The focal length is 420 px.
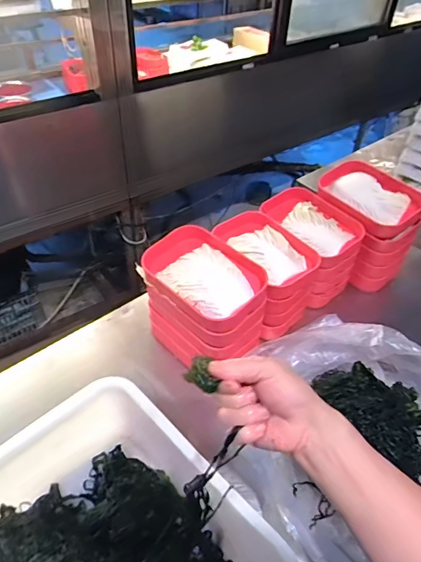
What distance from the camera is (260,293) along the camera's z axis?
24.91 inches

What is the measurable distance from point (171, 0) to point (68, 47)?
42.0 cm

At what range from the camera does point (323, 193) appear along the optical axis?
2.619 ft

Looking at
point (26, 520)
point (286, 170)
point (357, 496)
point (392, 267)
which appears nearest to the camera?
point (357, 496)

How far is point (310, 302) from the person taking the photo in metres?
0.787

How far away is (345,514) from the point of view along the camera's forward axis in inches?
14.84

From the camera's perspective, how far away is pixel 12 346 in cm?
155.7

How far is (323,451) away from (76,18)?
1.163 meters

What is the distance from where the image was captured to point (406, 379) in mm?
693

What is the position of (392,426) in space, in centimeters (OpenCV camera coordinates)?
(23.9, 19.1, 56.1)

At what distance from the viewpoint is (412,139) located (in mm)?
998

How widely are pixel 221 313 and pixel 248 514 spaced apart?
24.8 centimetres

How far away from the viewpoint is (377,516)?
14.42 inches

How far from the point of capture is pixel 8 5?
1.162m

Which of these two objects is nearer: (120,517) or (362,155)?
(120,517)

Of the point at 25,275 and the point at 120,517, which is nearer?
the point at 120,517

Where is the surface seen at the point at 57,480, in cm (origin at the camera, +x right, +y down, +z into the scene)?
(-20.9, 27.2, 57.6)

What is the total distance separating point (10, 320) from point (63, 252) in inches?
16.41

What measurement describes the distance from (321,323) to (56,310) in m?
1.248

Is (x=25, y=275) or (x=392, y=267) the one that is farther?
(x=25, y=275)

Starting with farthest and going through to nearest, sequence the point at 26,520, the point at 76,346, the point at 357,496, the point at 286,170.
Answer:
the point at 286,170, the point at 76,346, the point at 26,520, the point at 357,496

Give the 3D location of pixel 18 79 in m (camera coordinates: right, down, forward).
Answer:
(-0.696, -0.730, 1.509)

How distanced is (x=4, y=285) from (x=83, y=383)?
0.938 metres
